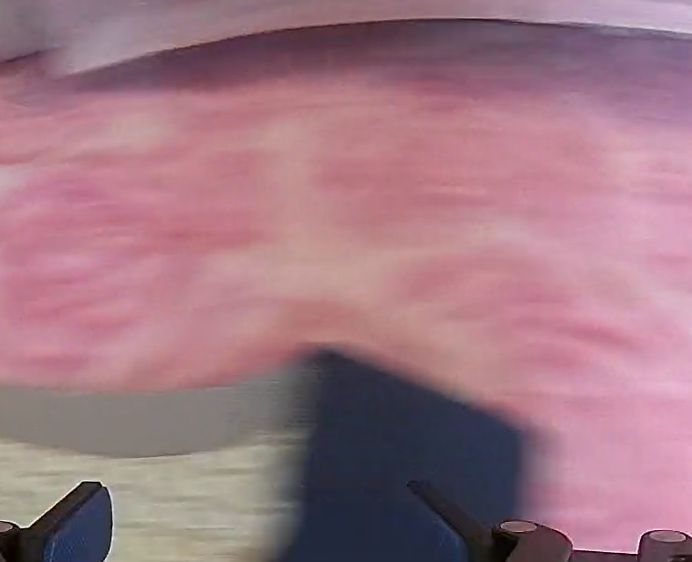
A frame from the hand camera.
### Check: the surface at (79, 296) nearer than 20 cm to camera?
no

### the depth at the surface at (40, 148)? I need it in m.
around 0.304 m

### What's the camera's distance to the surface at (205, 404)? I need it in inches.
around 8.6 in

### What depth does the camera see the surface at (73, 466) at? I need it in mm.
around 207 mm

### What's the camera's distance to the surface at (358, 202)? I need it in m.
around 0.263 m

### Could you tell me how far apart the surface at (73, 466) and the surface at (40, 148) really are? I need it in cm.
around 16.9 cm

